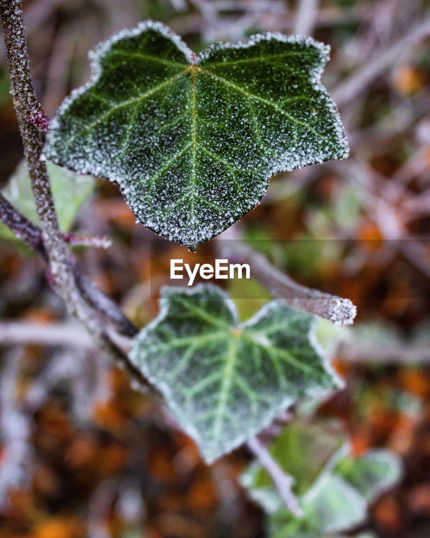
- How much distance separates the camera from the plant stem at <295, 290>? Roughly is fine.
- 14 cm
